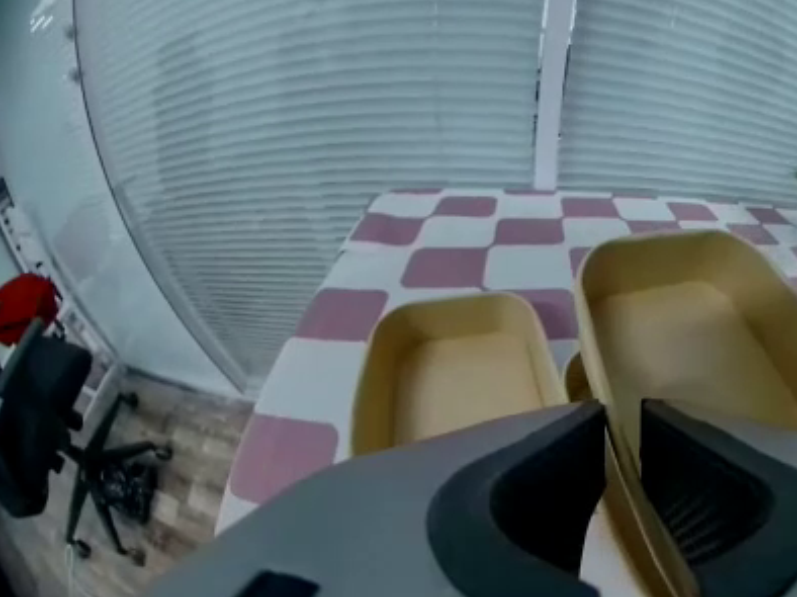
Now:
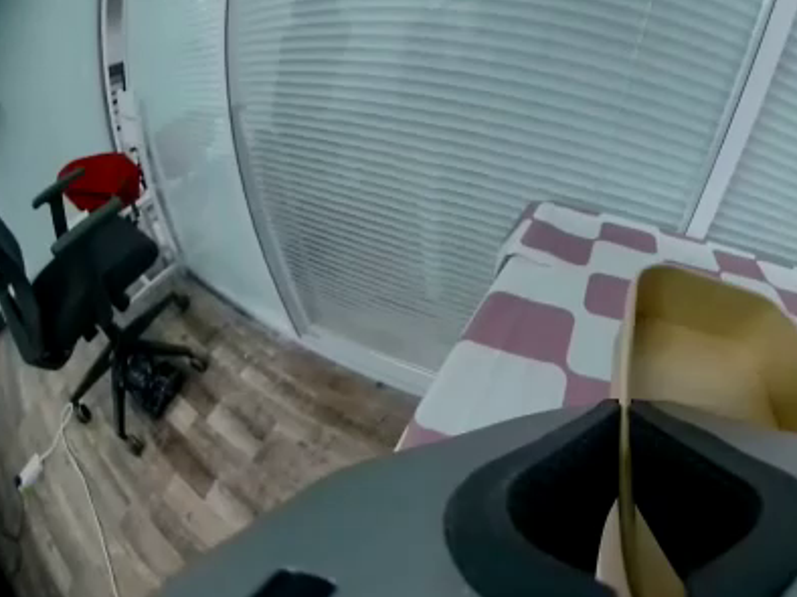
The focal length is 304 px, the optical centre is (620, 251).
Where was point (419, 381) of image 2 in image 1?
hidden
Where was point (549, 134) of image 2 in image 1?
[376, 125]
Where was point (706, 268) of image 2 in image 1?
[547, 217]
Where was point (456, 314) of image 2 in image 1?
hidden
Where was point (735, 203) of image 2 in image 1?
[579, 146]
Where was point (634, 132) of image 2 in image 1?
[453, 100]
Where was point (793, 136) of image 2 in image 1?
[620, 64]
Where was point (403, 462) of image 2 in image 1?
on the gripper
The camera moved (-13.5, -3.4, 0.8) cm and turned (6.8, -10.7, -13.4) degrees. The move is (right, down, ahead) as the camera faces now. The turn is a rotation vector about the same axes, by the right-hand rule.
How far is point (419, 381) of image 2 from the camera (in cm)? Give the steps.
Match in image 1: hidden, so can't triangulate
Depth by eye ≈ 75.4 cm
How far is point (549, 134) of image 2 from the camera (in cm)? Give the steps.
Match in image 1: (376, 125)
Lens distortion: too large to triangulate
Depth by eye ≈ 44.6 cm
